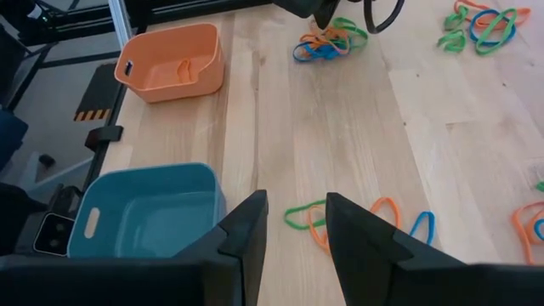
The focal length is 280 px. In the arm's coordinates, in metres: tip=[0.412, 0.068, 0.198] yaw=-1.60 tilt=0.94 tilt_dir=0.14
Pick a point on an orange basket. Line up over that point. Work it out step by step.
Orange basket: pixel (171, 64)
Going straight down, the gripper lands at: (327, 276)
Offset right in the picture ≈ -0.229 m
Offset up in the picture ≈ 0.336 m
Picture right, in the arm's axes = (cos(yaw), sin(yaw)) = (cos(-1.60), sin(-1.60)) = (-0.029, -1.000)
Picture up, in the arm's axes = (-sin(yaw), cos(yaw)) = (1.000, -0.029)
Move = offset right · picture right + offset up · picture up = -0.229 · (-0.029, -1.000) + 0.336 · (1.000, -0.029) = (0.343, 0.219) m
Target = tip + move = (0.412, 0.068) + (0.343, 0.219) = (0.755, 0.287) m
Distance to move = √(0.343² + 0.219²) = 0.407 m
Already lined up (within 0.02 m)? 0.407 ≥ 0.02, so no
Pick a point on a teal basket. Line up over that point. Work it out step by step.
Teal basket: pixel (151, 207)
Going straight down, the gripper lands at: (327, 276)
Offset right in the picture ≈ -0.209 m
Offset up in the picture ≈ 0.083 m
Picture right, in the arm's axes = (cos(yaw), sin(yaw)) = (cos(-1.60), sin(-1.60)) = (-0.029, -1.000)
Picture up, in the arm's axes = (-sin(yaw), cos(yaw)) = (1.000, -0.029)
Move = offset right · picture right + offset up · picture up = -0.209 · (-0.029, -1.000) + 0.083 · (1.000, -0.029) = (0.089, 0.207) m
Target = tip + move = (0.412, 0.068) + (0.089, 0.207) = (0.501, 0.275) m
Distance to move = √(0.089² + 0.207²) = 0.225 m
Already lined up (within 0.02 m)? 0.225 ≥ 0.02, so no
